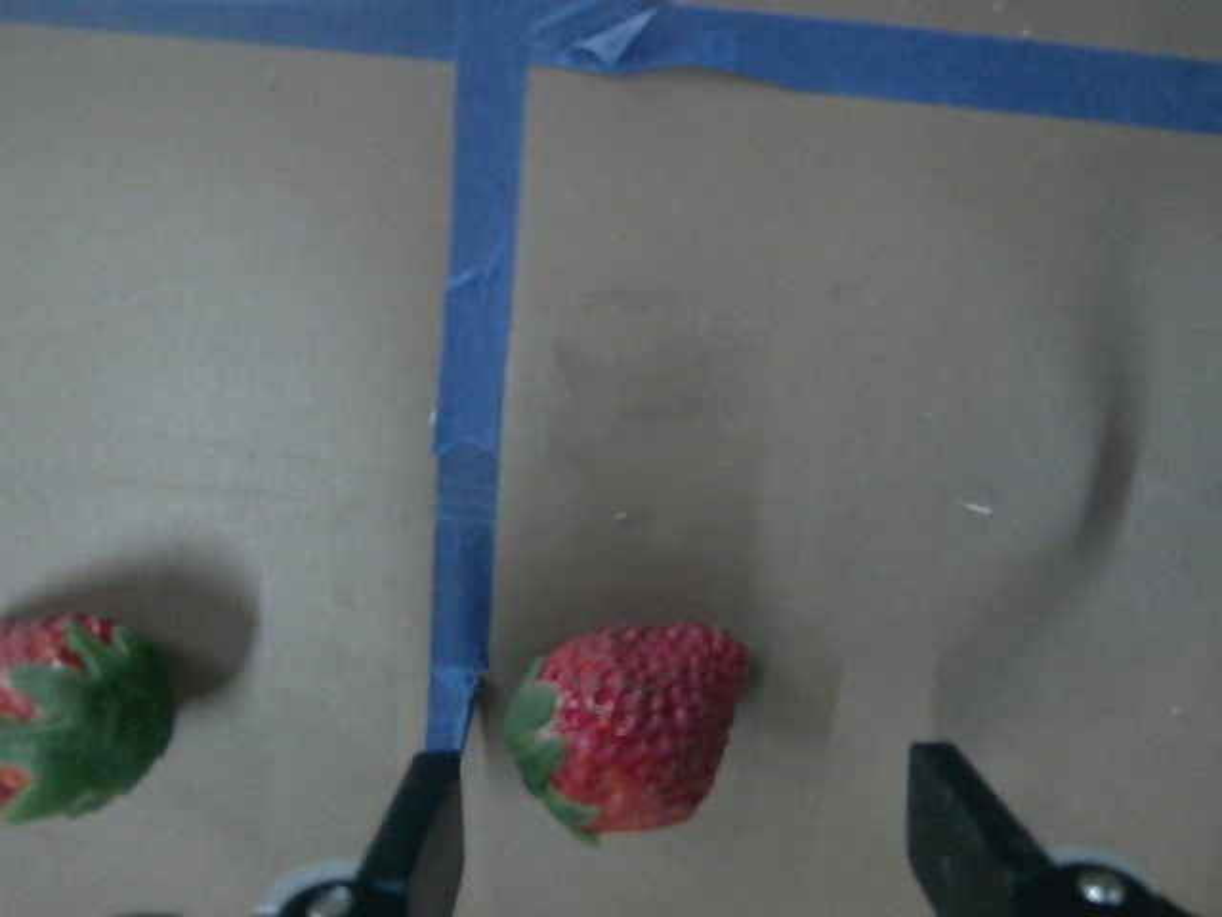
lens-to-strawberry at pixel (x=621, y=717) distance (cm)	12.9
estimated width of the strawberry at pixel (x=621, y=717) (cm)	3.5
